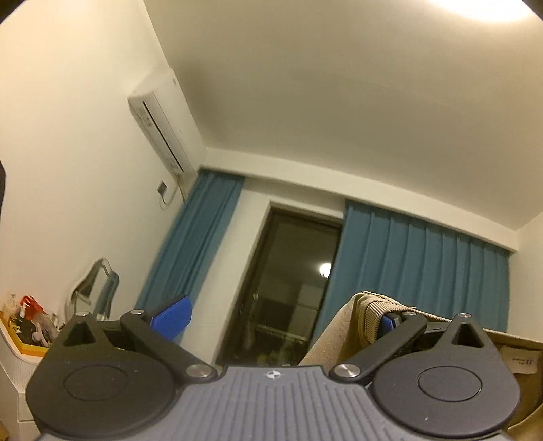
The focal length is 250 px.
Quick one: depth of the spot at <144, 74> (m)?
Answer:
Looks like 1.242 m.
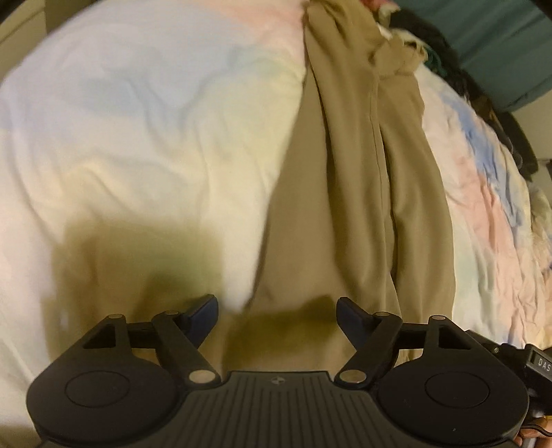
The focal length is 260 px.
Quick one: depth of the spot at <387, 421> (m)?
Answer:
Looks like 0.043 m.
